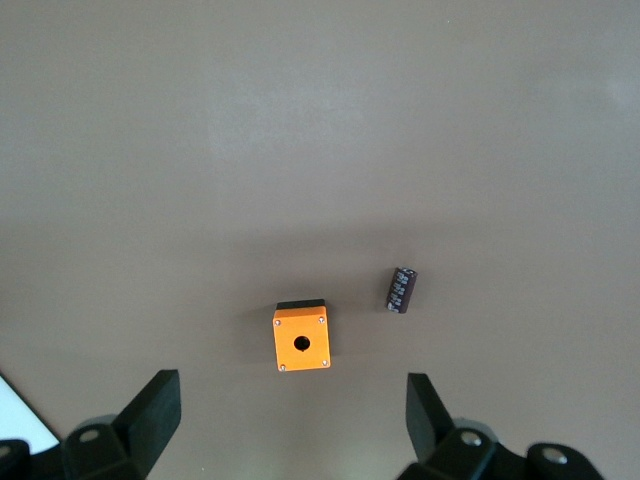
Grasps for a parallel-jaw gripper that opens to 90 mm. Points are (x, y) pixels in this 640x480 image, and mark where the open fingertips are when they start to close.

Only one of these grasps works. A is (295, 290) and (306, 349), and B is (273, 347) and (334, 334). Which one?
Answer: B

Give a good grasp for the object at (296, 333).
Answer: [[271, 336], [334, 330]]

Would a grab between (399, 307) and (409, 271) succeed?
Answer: No

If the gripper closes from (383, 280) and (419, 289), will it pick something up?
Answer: Yes

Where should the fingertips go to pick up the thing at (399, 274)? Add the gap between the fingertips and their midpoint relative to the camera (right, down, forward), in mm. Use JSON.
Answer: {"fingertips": [[384, 285], [416, 292]], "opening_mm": 48, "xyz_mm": [113, 69, 563]}

